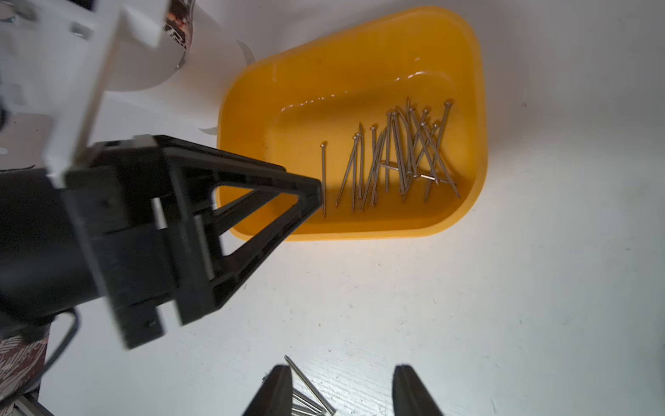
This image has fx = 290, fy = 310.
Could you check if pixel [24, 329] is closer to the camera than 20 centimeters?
Yes.
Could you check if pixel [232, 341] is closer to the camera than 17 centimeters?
No.
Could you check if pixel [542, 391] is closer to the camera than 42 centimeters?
Yes.
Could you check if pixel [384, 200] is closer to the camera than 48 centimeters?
Yes.
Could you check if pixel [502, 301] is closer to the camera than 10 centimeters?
No.
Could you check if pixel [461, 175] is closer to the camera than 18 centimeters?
No.
